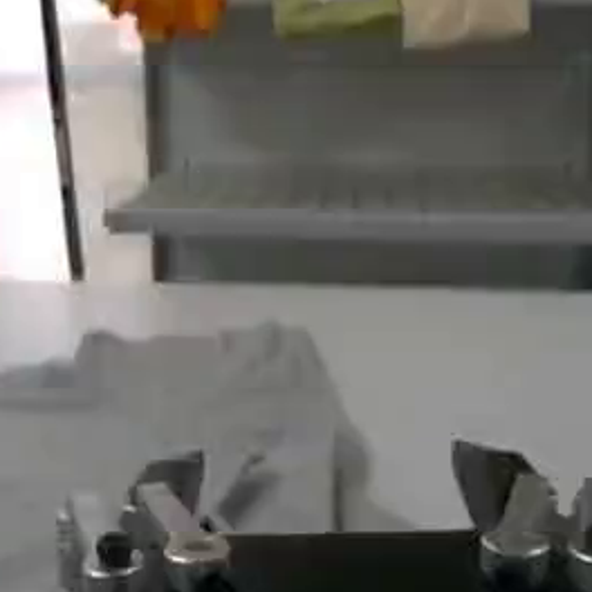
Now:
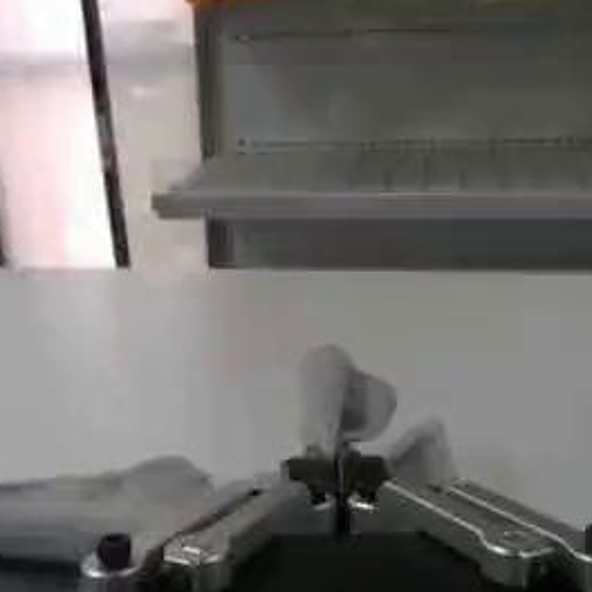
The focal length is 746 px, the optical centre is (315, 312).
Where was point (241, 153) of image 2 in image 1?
[186, 173]
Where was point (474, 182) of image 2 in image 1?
[398, 206]
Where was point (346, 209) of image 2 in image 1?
[283, 228]
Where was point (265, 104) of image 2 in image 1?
[210, 127]
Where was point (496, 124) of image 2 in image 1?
[420, 152]
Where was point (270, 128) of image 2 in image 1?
[214, 150]
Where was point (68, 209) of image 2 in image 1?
[15, 220]
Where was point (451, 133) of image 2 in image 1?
[380, 159]
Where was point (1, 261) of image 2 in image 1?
out of view
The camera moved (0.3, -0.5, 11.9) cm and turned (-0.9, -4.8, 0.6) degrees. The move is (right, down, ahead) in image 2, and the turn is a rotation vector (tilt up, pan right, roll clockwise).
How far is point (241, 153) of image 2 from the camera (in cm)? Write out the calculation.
Same point in image 1: (186, 173)
Lens distortion: small
Without the rotation = (186, 173) rotated by (0.9, 4.8, -0.6) degrees = (248, 163)
Parallax in y = 163 - 153 = 10 px
Pixels from centre = 163 - 312 = -149 px
Depth = (focal length * move down - pixels from centre * move ahead) / parallax = (746 * (-0.5) - (-149) * 11.9) / 10 = (-373 - (-1773.1)) / 10 = 1400.1 / 10 = 140.0 cm
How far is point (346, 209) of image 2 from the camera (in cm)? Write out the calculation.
Same point in image 1: (283, 228)
Lens distortion: small
Without the rotation = (283, 228) rotated by (0.9, 4.8, -0.6) degrees = (345, 216)
Parallax in y = 216 - 209 = 7 px, too small to triangulate
Depth: about 109.7 cm
